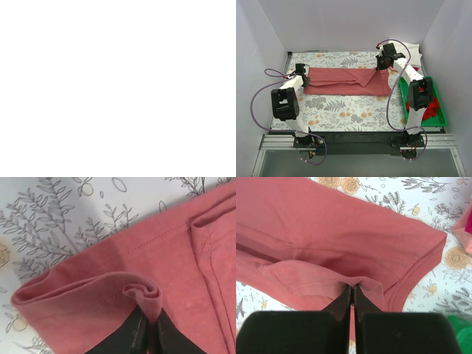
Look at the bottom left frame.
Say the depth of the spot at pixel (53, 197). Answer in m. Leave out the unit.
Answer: 0.161
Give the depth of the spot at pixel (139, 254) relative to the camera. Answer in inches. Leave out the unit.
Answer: 7.1
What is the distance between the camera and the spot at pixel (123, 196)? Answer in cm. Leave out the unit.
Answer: 16.9
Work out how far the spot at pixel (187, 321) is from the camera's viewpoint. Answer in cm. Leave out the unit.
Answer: 20.6
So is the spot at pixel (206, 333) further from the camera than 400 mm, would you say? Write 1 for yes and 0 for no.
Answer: 0
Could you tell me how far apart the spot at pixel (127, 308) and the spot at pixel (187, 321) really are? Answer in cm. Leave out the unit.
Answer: 7.4
